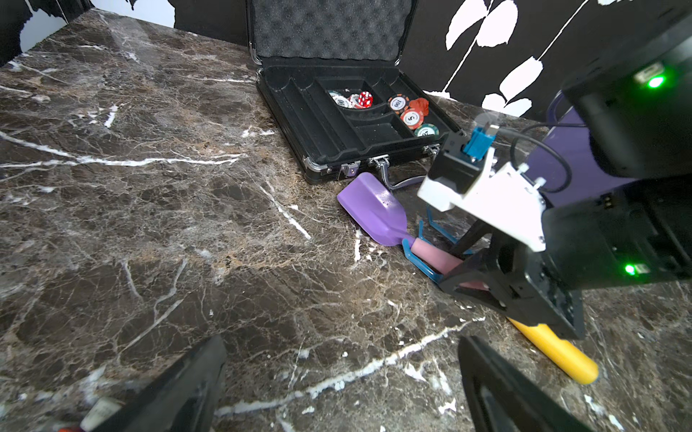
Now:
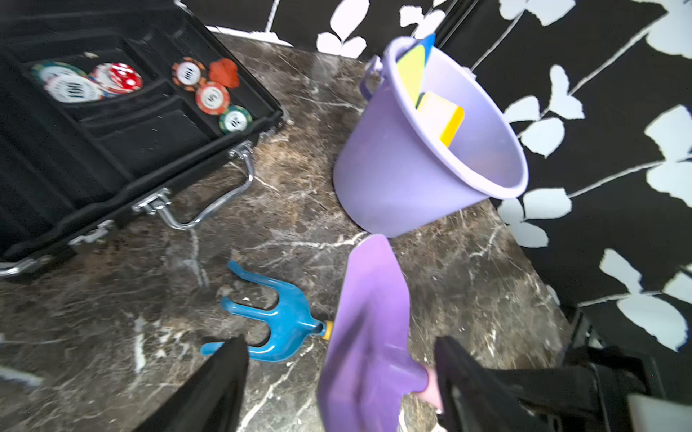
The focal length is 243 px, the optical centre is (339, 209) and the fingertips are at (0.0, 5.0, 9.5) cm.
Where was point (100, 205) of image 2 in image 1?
[357, 151]
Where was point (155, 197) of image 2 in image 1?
[381, 157]
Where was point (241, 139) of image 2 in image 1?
[432, 141]
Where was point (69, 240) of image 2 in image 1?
[341, 164]
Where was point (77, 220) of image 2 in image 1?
[348, 153]
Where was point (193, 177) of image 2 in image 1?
[398, 158]
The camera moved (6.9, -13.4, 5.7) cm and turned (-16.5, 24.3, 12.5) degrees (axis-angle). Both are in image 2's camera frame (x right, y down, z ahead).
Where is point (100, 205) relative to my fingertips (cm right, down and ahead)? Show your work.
In image 1: (357, 151)
Lens distortion: small
Without the rotation = (357, 151) rotated by (16.5, -24.3, -12.5) degrees = (220, 70)
Shift in y = 70 - 205 = -135 px
Pixels from centre = 70 - 209 = -139 px
Depth = (focal length * move down - pixels from centre * move ahead) / shift = (243 * (-13.4) - (-139) * 5.7) / (-135) = (-3256.2 - (-792.3)) / (-135) = -2463.9 / (-135) = 18.3 cm
Right of the camera = (x - centre x) * depth / focal length = (100 - 339) * 18.3 / 243 = -18.0 cm
Down from the camera = (y - centre y) * depth / focal length = (205 - 209) * 18.3 / 243 = -0.3 cm
Offset = (right, down, depth) - fingertips = (-18.0, -0.3, 18.3) - (0.0, 5.0, 9.5) = (-18.0, -5.3, 8.8) cm
Would the fingertips close on that exact spot? no
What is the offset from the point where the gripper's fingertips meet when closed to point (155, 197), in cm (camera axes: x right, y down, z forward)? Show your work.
In image 1: (381, 157)
Lens distortion: small
Without the rotation = (381, 157) rotated by (16.5, -24.3, -12.5) degrees = (252, 76)
Shift in y = 76 - 197 = -121 px
Pixels from centre = 76 - 209 = -133 px
Depth = (focal length * move down - pixels from centre * move ahead) / shift = (243 * (-13.4) - (-133) * 5.7) / (-121) = (-3256.2 - (-758.1)) / (-121) = -2498.1 / (-121) = 20.6 cm
Right of the camera = (x - centre x) * depth / focal length = (155 - 339) * 20.6 / 243 = -15.6 cm
Down from the camera = (y - centre y) * depth / focal length = (197 - 209) * 20.6 / 243 = -1.0 cm
Offset = (right, down, depth) - fingertips = (-15.6, -1.0, 20.6) - (0.0, 5.0, 9.5) = (-15.6, -6.0, 11.1) cm
Would the fingertips close on that exact spot? no
